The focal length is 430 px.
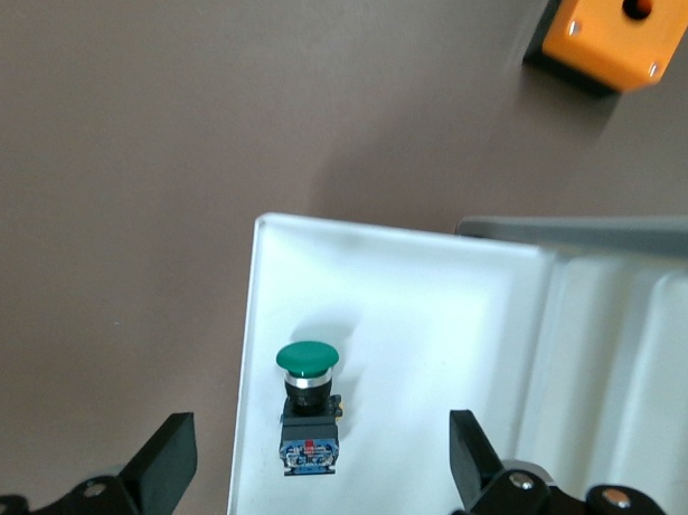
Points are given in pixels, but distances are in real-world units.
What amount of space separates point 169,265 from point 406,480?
0.251 meters

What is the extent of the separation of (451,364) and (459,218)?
0.131 metres

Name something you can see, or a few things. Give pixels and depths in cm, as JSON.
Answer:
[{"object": "white drawer floor", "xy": [437, 316], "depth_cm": 29.0}, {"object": "button", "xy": [305, 407], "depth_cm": 27.2}]

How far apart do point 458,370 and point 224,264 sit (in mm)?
204

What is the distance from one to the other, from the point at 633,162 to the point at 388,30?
236 mm

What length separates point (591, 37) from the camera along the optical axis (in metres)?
0.288

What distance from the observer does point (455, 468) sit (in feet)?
0.454

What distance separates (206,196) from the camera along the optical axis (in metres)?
0.354

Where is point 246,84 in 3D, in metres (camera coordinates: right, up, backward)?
(-0.077, 0.137, -0.343)

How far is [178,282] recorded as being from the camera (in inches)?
14.26

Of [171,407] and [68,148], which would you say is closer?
[68,148]

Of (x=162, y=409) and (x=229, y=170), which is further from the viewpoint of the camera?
(x=162, y=409)

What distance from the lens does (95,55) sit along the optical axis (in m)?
0.334

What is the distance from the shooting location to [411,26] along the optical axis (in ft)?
1.122

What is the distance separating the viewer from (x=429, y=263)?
0.282 meters

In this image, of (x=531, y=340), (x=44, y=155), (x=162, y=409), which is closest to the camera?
(x=531, y=340)

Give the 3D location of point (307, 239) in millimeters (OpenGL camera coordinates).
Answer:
(-24, 11, -279)

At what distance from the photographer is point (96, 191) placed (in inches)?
13.72
